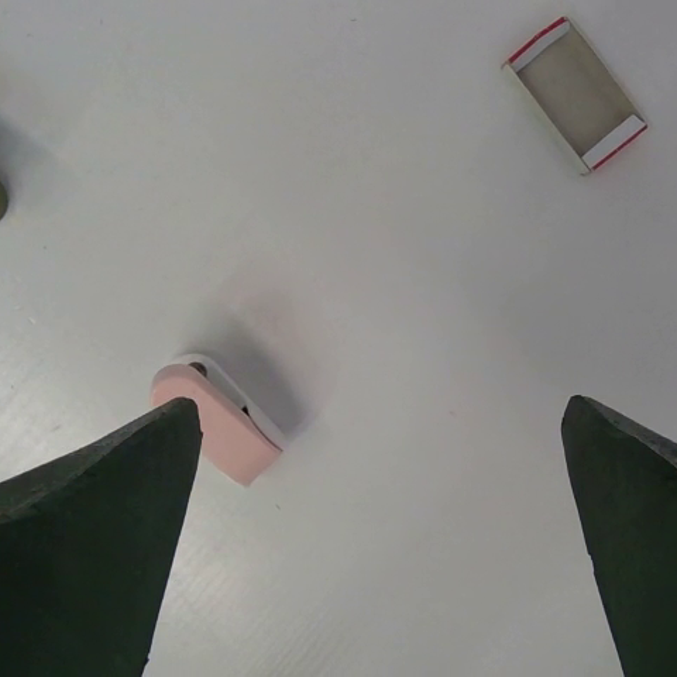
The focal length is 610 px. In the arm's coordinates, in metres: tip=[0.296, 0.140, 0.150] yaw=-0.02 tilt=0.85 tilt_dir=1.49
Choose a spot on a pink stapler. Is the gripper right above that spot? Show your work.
Pink stapler: at (243, 437)
Where the gripper would land: (359, 362)
Gap right in the picture ≈ -0.051 m
Gap up in the picture ≈ -0.029 m
Picture right, in the arm's axes = (cos(yaw), sin(yaw)) = (cos(-0.02), sin(-0.02)) = (1.000, -0.020)
Picture up, in the arm's axes = (-sin(yaw), cos(yaw)) = (0.020, 1.000)
Move = gap right · picture right + gap up · picture up = -0.051 · (1.000, -0.020) + (-0.029) · (0.020, 1.000) = (-0.052, -0.028) m
Goal = tip + move = (0.296, 0.140) + (-0.052, -0.028) = (0.244, 0.112) m
Length of the move = √((-0.052)² + (-0.028)²) = 0.059 m
Lined up (within 0.02 m)? 0.059 ≥ 0.02, so no
